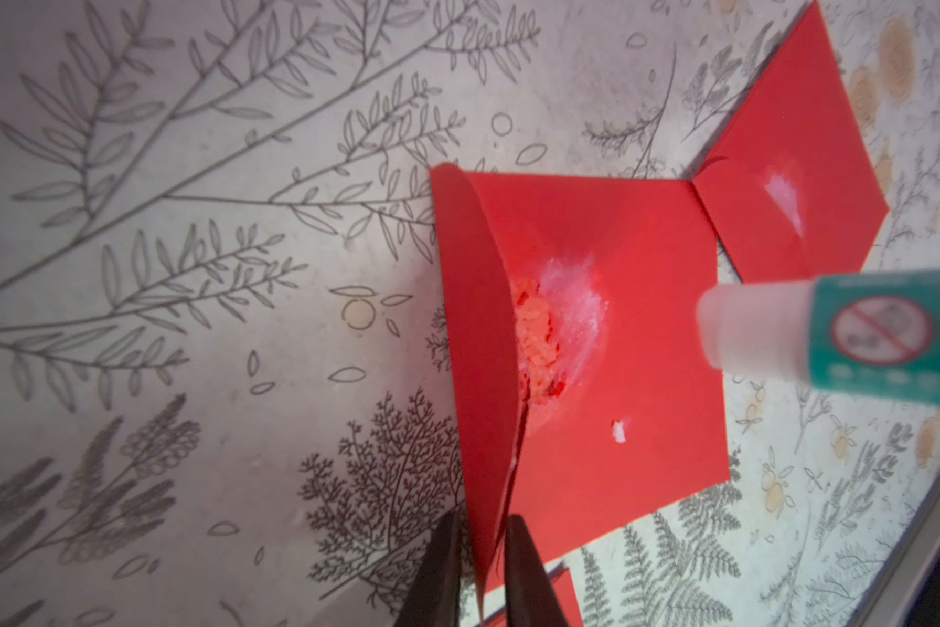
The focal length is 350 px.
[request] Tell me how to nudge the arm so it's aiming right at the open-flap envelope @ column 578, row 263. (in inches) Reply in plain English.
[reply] Jog 1.0 in to the right and 2.2 in up.
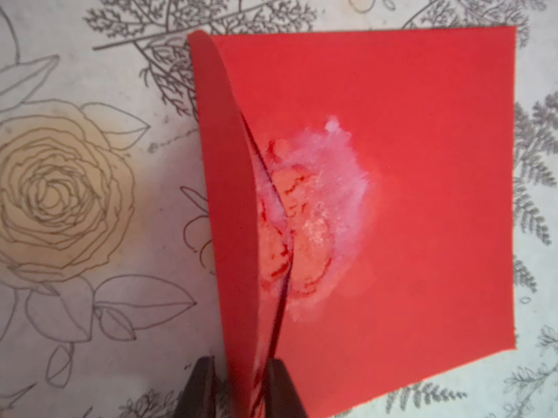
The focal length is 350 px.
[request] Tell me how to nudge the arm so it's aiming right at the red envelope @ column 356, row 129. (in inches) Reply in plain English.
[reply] Jog 1.2 in to the right and 2.1 in up.
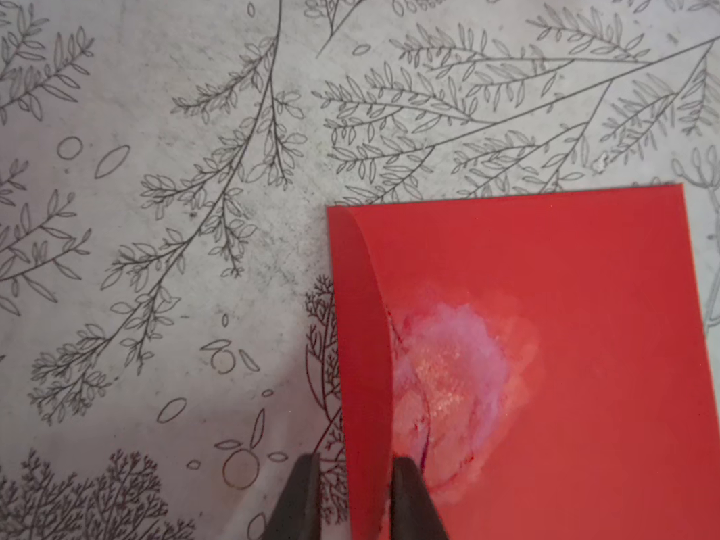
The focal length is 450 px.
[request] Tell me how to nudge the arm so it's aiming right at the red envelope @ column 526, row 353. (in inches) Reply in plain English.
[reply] Jog 1.6 in to the right and 0.2 in up.
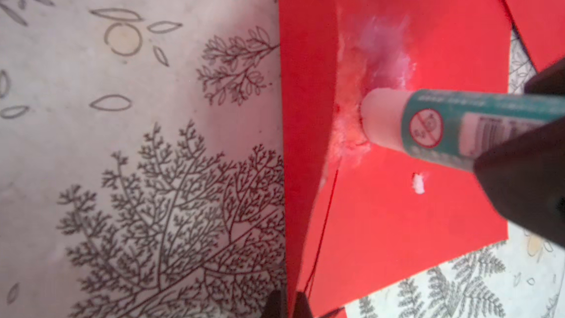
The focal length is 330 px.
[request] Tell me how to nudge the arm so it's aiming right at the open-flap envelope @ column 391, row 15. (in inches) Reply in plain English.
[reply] Jog 1.2 in to the right and 2.6 in up.
